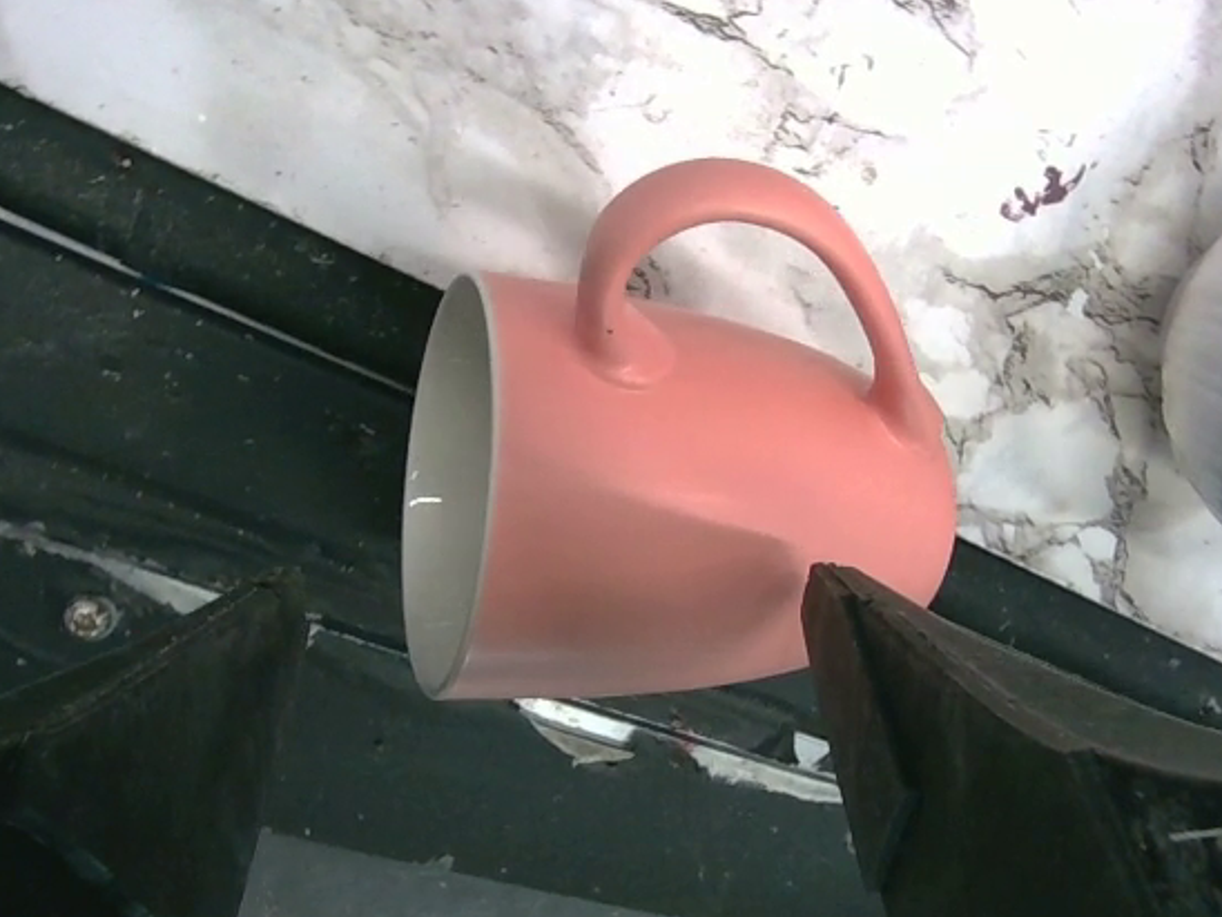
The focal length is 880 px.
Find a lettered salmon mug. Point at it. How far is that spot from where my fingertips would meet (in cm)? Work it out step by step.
Where the fingertips would meet: at (559, 589), depth ≈ 14.9 cm
Lettered salmon mug: at (638, 469), depth ≈ 13.9 cm
Forward = object depth - fingertip depth = 13.9 - 14.9 = -1.0 cm
Right of the fingertips ≈ 1.3 cm
Down from the fingertips ≈ -2.0 cm
Straight-line distance = √(forward² + right² + down²) = √((-1.0)² + 1.3² + (-2.0)²) = 2.6 cm
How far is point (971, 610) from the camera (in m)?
0.278
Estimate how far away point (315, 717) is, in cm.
22.6
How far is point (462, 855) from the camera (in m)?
0.253
